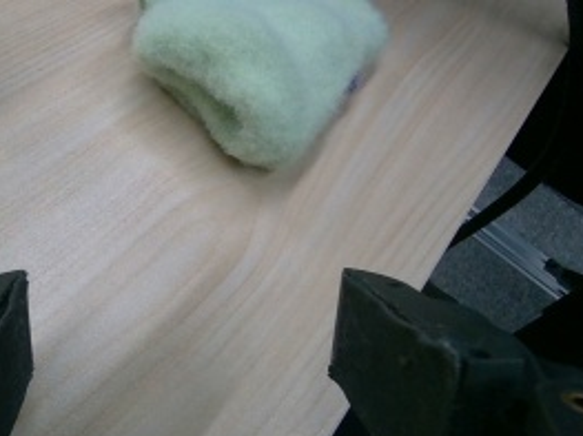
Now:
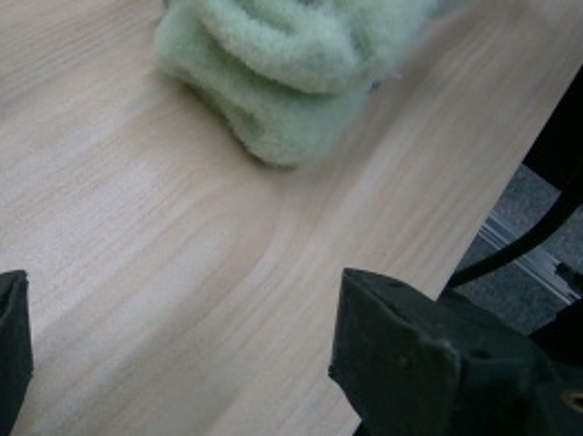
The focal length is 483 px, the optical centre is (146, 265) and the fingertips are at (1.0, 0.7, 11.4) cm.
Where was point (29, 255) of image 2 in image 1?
[4, 264]
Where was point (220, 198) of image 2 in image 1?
[196, 203]
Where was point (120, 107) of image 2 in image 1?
[96, 114]
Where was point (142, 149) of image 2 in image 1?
[118, 156]
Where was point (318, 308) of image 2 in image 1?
[295, 312]
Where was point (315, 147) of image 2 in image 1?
[292, 146]
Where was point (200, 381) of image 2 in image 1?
[176, 389]
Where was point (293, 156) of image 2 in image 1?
[270, 153]
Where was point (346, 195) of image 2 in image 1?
[324, 198]
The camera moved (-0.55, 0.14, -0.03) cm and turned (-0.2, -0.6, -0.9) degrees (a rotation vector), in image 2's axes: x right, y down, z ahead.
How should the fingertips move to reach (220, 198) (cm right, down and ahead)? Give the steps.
Same point in image 1: (196, 203)
Lens distortion: small
With the camera's turn undone = (196, 203) rotated by (0.2, 0.6, 0.9) degrees = (202, 202)
Parallax in x = 202 - 220 = -18 px
Pixels from centre = 202 - 146 = 56 px
Depth = (focal length × move right - pixels from centre × move ahead) / parallax = (483 × (-0.55) - 56 × (-0.03)) / (-18) = (-265.65 - (-1.68)) / (-18) = -263.97 / (-18) = 14.7 cm
Right of the camera = (x - centre x) × depth / focal length = (220 - 146) × 14.7 / 483 = 2.3 cm
Down from the camera = (y - centre y) × depth / focal length = (198 - 265) × 14.7 / 483 = -2.0 cm
Offset = (right, down, depth) - fingertips = (2.3, -2.0, 14.7) - (1.0, 0.7, 11.4) = (1.3, -2.7, 3.3) cm
Between the fingers? no
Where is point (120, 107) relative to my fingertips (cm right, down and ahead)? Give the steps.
Same point in image 1: (96, 114)
Lens distortion: small
With the camera's turn undone = (96, 114) rotated by (0.2, 0.6, 0.9) degrees = (103, 112)
Parallax in x = 103 - 120 = -17 px
Pixels from centre = 103 - 146 = -43 px
Depth = (focal length × move right - pixels from centre × move ahead) / parallax = (483 × (-0.55) - (-43) × (-0.03)) / (-17) = (-265.65 - 1.29) / (-17) = -266.94 / (-17) = 15.7 cm
Right of the camera = (x - centre x) × depth / focal length = (120 - 146) × 15.7 / 483 = -0.8 cm
Down from the camera = (y - centre y) × depth / focal length = (107 - 265) × 15.7 / 483 = -5.1 cm
Offset = (right, down, depth) - fingertips = (-0.8, -5.1, 15.7) - (1.0, 0.7, 11.4) = (-1.8, -5.8, 4.3) cm
Between the fingers? no
